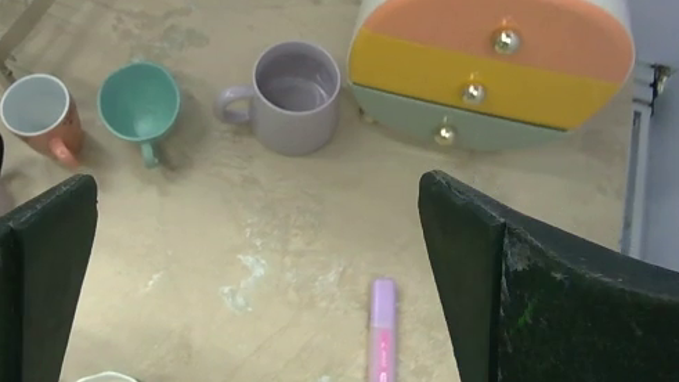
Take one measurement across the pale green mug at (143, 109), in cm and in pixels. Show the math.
Actual span: about 8.4 cm
Edges: (118, 135), (173, 79)
Apparent span = sqrt((173 - 118)^2 + (135 - 79)^2) = 78 px
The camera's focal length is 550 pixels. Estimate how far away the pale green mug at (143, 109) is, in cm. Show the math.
Depth = focal length * actual span / apparent span = 550 * 8.4 / 78 = 59.2 cm
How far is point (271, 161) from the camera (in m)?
0.605
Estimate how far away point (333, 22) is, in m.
0.693
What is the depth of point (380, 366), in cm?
49.4
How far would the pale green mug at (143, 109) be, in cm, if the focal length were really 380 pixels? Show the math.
Depth = focal length * actual span / apparent span = 380 * 8.4 / 78 = 40.9 cm
